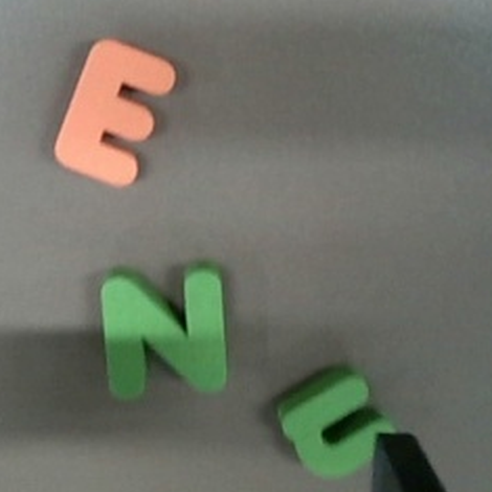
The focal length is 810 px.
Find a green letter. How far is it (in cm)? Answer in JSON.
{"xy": [139, 319], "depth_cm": 20.1}
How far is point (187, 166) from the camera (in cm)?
20.1
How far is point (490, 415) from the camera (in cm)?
21.8
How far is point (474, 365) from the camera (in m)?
0.215
